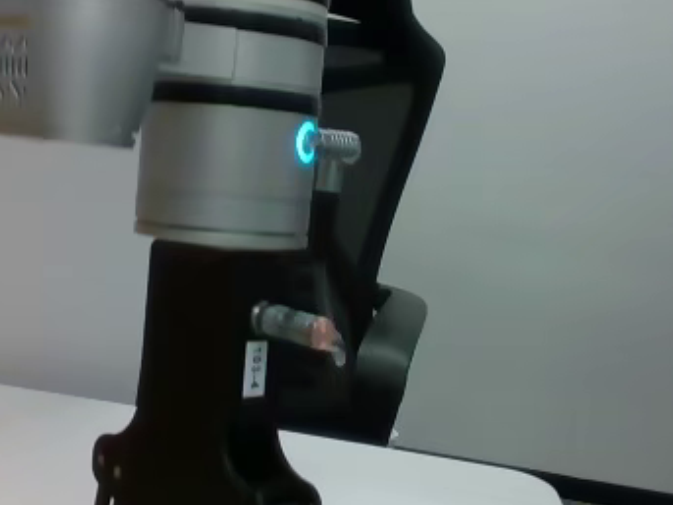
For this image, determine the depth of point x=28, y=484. Approx. 25.1 in
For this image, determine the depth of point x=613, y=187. Approx. 105.1 in
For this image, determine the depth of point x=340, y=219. Approx. 66.4 in
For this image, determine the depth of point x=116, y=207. Approx. 31.7 in
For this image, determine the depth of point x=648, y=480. Approx. 112.1 in
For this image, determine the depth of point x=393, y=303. Approx. 57.7 in
